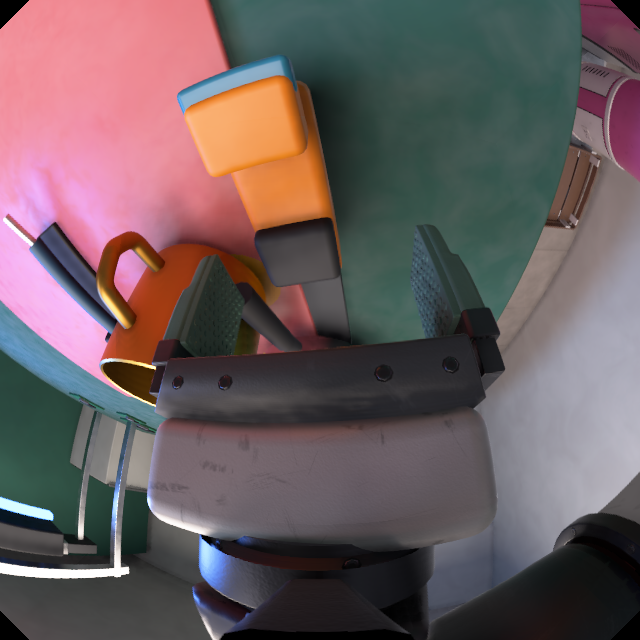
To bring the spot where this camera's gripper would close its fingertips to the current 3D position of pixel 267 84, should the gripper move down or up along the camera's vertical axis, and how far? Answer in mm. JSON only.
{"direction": "up", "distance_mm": 52}

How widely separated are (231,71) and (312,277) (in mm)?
126

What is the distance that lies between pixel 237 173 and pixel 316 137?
0.145 ft

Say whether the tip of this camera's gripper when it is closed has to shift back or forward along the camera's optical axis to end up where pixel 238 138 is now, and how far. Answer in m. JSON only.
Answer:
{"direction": "back", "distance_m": 0.052}

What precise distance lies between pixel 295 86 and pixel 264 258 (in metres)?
0.101

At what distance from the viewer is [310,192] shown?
0.127 m

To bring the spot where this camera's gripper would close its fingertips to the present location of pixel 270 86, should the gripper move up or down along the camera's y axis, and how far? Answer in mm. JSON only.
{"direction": "up", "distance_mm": 51}

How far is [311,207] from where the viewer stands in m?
0.135

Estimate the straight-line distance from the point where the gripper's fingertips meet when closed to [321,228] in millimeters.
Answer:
25

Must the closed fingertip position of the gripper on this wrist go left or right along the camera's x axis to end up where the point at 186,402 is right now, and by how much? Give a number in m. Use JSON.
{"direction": "left", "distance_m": 0.038}

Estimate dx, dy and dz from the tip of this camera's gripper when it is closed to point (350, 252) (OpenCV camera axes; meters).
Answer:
(0.028, -0.032, 0.094)

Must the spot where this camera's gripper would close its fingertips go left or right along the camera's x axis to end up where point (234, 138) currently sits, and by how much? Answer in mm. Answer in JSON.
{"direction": "left", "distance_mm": 31}

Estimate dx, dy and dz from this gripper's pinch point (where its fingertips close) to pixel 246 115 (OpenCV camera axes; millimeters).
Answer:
(-25, -45, -59)

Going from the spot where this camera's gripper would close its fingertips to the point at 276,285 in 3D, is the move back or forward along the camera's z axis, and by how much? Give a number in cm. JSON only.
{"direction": "forward", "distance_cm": 4.3}

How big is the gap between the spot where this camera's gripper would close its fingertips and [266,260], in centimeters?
4.1

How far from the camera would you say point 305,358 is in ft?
0.227

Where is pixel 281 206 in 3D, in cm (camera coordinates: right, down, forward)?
(-2.1, -6.3, 13.4)

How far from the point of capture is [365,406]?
59 mm

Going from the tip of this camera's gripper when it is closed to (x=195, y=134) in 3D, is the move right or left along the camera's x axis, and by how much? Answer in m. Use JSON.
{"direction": "left", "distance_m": 0.046}

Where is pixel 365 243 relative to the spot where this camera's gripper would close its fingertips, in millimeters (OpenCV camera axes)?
(40, -38, 85)
